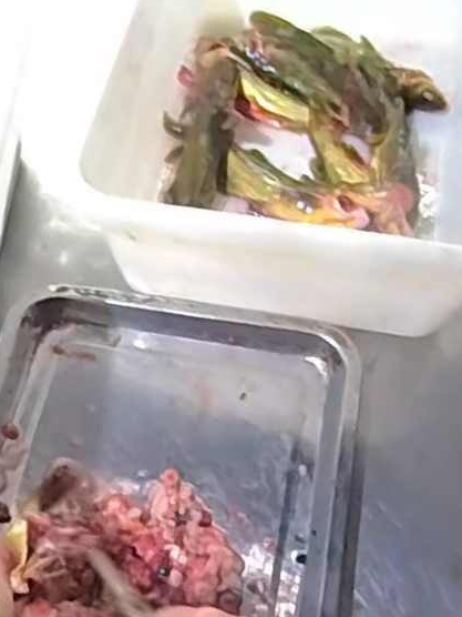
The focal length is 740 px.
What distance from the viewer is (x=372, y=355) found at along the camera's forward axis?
548mm

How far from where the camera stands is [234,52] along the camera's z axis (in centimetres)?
67.7

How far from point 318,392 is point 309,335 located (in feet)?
0.137

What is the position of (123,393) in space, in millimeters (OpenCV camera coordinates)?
(-78, 62, 528)

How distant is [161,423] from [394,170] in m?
0.272

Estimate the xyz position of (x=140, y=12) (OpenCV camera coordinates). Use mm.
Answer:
(-67, -210, 560)

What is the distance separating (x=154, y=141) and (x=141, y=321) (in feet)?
0.505

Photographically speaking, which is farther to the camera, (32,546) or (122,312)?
(122,312)

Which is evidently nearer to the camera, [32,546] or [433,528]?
[32,546]

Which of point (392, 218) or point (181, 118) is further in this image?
point (181, 118)

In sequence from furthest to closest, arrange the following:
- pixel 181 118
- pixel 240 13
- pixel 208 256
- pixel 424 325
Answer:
1. pixel 240 13
2. pixel 181 118
3. pixel 424 325
4. pixel 208 256

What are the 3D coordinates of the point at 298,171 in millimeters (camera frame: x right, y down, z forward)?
(54, -110, 638)

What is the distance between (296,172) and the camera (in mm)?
637

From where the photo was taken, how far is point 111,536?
466 millimetres

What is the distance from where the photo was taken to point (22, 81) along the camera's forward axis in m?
0.504

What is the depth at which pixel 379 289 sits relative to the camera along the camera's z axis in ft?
1.601

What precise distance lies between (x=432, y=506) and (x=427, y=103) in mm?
343

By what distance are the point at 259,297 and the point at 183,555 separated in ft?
0.587

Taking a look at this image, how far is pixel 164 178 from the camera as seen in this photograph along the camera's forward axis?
622mm

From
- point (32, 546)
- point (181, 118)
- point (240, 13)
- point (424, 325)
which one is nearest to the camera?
point (32, 546)

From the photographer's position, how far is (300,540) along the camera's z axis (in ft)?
1.542

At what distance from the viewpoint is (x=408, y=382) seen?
21.28 inches

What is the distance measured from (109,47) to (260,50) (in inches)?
7.79
